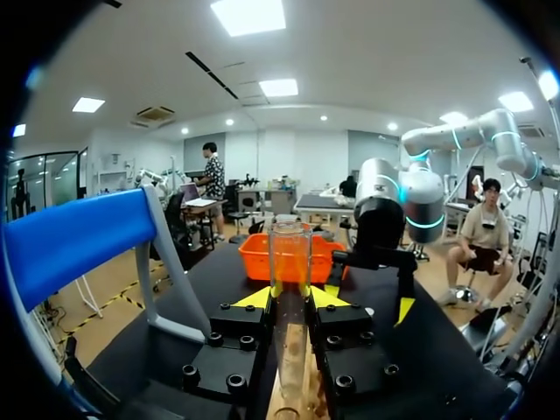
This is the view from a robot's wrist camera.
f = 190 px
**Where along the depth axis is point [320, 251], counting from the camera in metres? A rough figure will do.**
about 0.6 meters

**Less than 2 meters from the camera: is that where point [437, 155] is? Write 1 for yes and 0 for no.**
0

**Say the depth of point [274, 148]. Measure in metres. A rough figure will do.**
about 4.9 meters

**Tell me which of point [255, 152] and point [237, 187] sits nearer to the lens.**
point [237, 187]

